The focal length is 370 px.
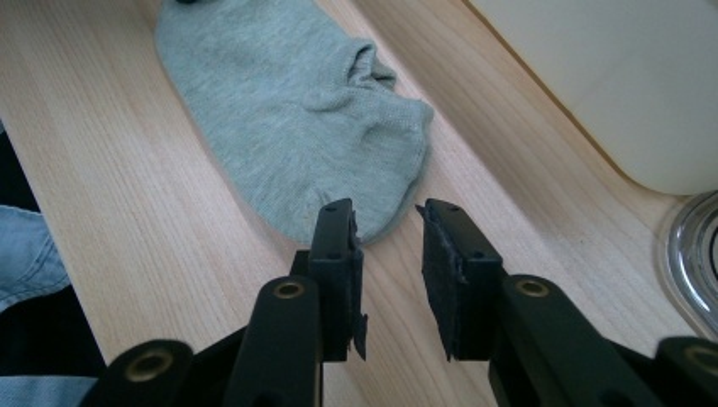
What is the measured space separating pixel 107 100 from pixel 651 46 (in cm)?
21.9

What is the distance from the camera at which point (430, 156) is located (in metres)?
0.160

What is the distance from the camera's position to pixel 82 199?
0.166 metres

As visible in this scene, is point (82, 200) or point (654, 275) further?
point (82, 200)

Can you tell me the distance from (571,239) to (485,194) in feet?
0.126

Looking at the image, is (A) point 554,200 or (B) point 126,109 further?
(B) point 126,109

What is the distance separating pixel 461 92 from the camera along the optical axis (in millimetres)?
166

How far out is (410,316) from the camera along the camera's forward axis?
5.71 inches

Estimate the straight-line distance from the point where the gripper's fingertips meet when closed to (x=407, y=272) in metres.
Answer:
0.044

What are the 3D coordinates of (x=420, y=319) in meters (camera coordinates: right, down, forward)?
(0.025, 0.046, 0.144)

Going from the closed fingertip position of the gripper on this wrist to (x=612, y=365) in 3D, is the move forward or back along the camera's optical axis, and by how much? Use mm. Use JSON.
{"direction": "back", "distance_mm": 61}

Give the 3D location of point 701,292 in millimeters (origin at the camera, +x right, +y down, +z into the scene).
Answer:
(130, 34, 139)

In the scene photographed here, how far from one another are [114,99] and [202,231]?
0.271 ft

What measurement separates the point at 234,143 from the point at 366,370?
108 mm

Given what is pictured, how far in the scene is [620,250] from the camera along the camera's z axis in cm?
14.6

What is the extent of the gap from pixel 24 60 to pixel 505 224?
9.68 inches

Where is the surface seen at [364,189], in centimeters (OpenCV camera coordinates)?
(0.3, -0.6, 14.8)

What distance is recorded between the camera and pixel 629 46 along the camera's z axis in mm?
113

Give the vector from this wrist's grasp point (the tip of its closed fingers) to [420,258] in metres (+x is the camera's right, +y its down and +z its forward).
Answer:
(0.017, 0.016, 0.038)

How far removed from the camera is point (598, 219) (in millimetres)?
149

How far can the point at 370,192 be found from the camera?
0.482 ft

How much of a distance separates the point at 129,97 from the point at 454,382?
19.3cm

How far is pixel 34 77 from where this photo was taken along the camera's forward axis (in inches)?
7.20

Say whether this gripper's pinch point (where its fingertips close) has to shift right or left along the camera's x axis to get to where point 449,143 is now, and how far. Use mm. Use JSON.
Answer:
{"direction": "right", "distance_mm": 31}
